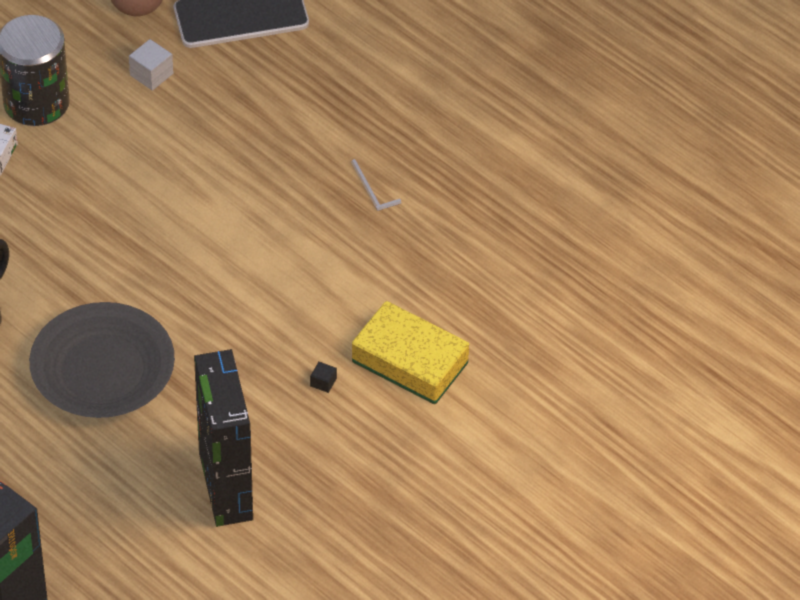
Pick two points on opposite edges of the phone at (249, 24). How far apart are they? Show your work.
True size ≈ 14.8 cm
Edge pixels: (178, 24), (308, 24)
Size in the image = 308 - 178 = 130 px
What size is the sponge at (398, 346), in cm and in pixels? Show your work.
True size ≈ 11.1 cm
Edge pixels: (363, 328), (457, 376)
Size in the image = sqrt((457 - 363)^2 + (376 - 328)^2) = 106 px
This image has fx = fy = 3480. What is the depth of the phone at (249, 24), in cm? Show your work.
Depth = focal length * true size / size in the image = 3480 * 14.8 / 130 = 396.2 cm
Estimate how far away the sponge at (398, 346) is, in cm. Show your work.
Depth = focal length * true size / size in the image = 3480 * 11.1 / 106 = 364.4 cm
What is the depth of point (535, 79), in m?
3.92
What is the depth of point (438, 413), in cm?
363.2
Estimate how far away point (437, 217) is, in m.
3.80
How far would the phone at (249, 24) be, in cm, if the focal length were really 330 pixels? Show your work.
Depth = focal length * true size / size in the image = 330 * 14.8 / 130 = 37.6 cm
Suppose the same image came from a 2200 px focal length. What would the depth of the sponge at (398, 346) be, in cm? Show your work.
Depth = focal length * true size / size in the image = 2200 * 11.1 / 106 = 230.4 cm
